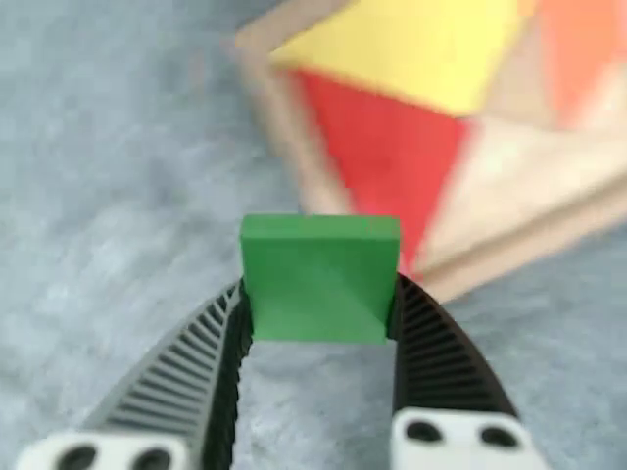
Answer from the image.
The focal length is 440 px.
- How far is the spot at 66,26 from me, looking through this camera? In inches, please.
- 5.7 in
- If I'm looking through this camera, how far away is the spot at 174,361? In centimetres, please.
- 9.4 cm
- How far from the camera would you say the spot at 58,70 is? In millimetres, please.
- 151 mm
